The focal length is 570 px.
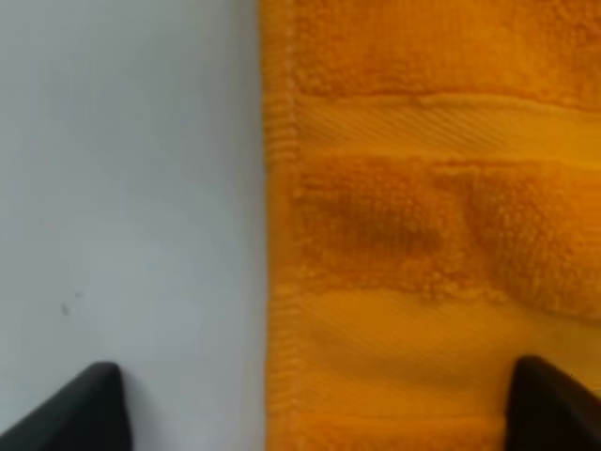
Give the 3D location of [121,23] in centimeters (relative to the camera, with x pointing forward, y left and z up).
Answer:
(10.2, 3.2, 3.6)

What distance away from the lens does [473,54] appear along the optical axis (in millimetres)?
101

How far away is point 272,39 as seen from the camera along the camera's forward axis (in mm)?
101

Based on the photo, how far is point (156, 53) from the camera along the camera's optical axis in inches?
4.07

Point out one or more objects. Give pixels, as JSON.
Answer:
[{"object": "woven band", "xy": [423, 127]}]

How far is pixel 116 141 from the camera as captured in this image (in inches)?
4.26

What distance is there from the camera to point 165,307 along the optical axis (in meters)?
0.118

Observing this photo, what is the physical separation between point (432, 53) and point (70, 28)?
6.4 cm

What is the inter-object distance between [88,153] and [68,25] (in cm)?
2.3

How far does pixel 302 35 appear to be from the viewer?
100mm

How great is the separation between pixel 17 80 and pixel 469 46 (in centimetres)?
8.2

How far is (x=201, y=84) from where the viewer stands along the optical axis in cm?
10.4

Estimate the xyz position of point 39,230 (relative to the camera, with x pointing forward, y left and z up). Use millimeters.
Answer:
(114, 52, -1)

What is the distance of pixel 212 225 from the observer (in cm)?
11.2

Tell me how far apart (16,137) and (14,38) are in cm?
1.8
